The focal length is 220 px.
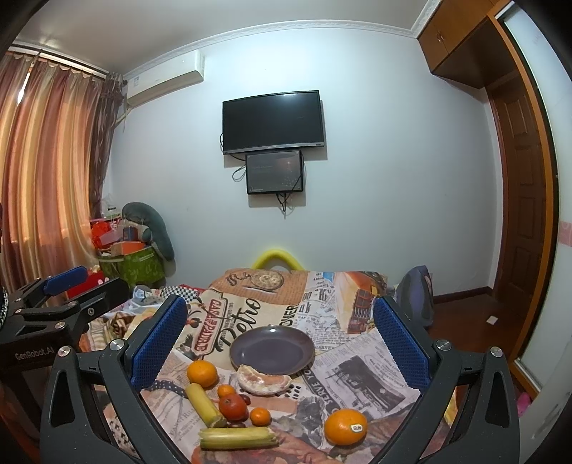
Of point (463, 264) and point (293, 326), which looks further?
point (463, 264)

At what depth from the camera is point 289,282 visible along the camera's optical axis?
0.845 metres

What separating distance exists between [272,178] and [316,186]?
1.028ft

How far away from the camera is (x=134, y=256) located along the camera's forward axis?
140.5cm

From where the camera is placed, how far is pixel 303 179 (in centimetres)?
145.8

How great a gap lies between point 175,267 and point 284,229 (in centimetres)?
101.8

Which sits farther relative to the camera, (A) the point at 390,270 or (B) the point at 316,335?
(A) the point at 390,270

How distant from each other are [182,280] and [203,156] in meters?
1.060

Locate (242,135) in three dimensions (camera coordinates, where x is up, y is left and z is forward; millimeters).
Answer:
(719, 261, 1451)

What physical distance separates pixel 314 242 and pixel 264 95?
1.154 meters

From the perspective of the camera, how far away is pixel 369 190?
146.3 cm

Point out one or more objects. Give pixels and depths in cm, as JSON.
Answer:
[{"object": "counter", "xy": [361, 367], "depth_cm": 39.1}]

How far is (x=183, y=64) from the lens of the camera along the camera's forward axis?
1.321 meters

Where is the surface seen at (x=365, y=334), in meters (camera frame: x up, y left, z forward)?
(-0.256, -0.223, 0.506)

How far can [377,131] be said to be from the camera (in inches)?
54.19

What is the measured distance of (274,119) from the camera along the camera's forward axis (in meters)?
1.404

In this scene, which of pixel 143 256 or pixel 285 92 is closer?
pixel 285 92

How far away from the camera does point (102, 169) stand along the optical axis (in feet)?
5.159
